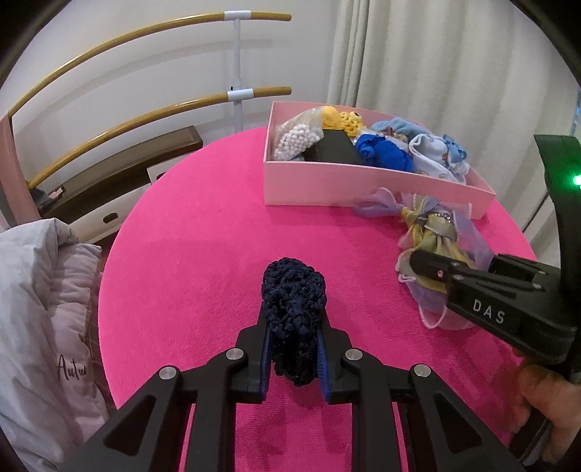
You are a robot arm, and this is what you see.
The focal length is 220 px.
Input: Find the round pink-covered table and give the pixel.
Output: (189, 261)
